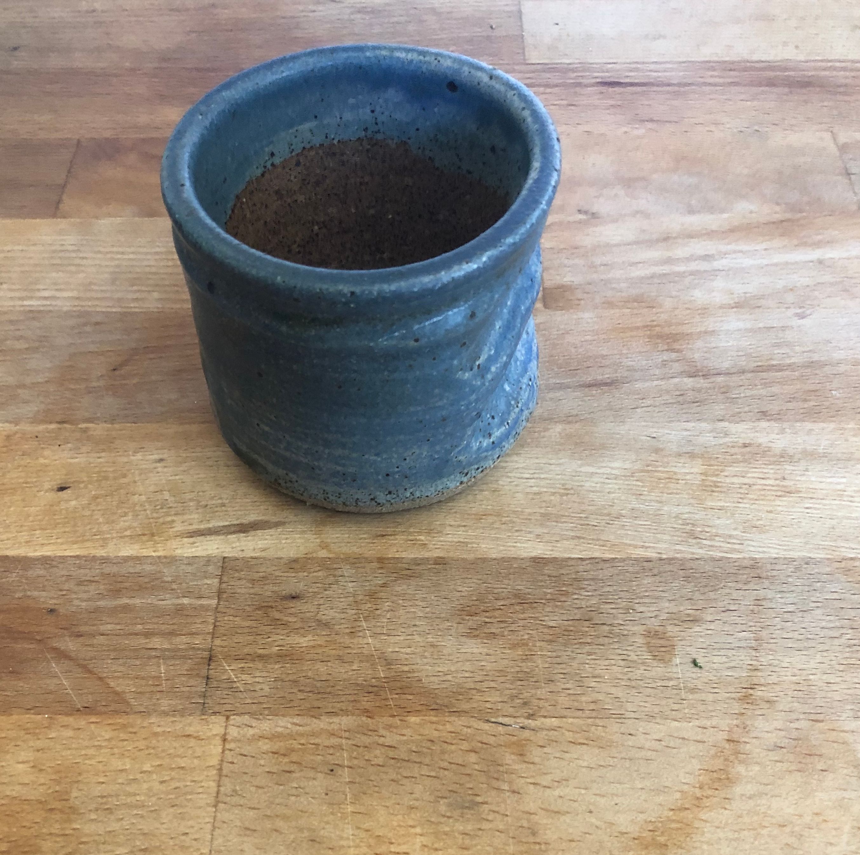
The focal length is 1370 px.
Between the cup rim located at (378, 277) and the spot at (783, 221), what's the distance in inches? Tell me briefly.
approx 7.0 inches
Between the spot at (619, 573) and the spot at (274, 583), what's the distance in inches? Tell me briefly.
approx 3.2 inches
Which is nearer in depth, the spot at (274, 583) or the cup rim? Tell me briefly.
The cup rim is nearer the lens.
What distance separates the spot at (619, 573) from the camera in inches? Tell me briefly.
About 12.8 inches.
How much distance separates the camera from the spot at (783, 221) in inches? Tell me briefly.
15.9 inches.
